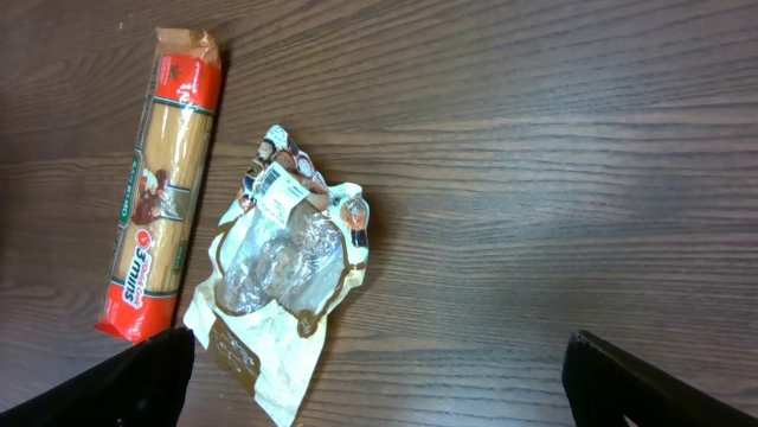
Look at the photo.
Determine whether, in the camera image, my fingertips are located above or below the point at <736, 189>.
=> below
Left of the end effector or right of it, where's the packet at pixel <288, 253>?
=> left
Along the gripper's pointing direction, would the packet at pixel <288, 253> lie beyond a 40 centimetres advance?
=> no
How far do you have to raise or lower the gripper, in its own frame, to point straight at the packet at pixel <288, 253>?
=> 8.6 centimetres down
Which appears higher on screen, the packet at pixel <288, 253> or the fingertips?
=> the packet at pixel <288, 253>
